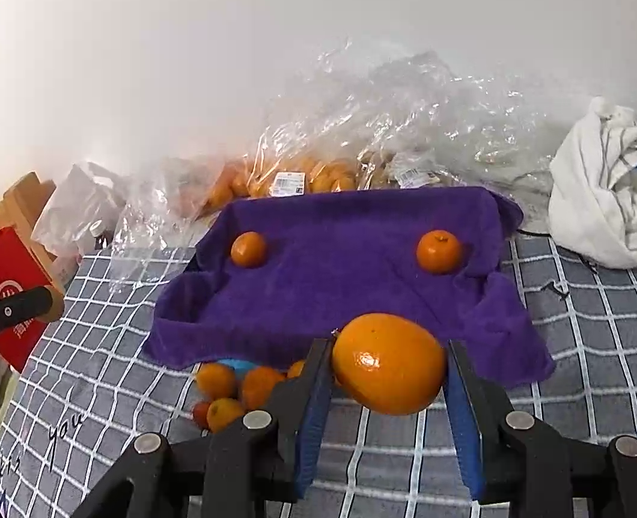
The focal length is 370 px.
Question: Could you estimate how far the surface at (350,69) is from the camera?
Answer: ~18.8 in

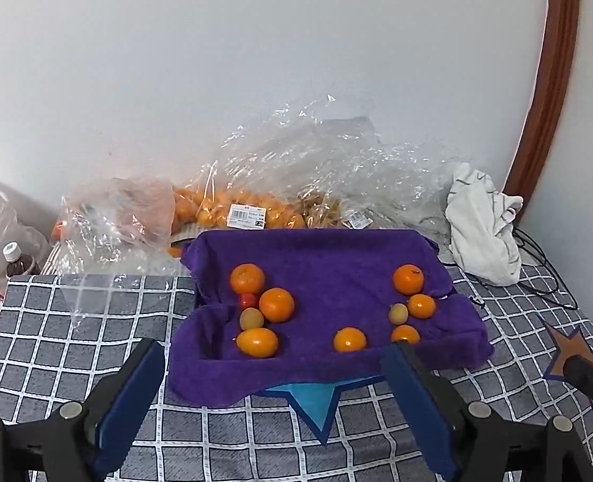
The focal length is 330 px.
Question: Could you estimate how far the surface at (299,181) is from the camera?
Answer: ~21.3 in

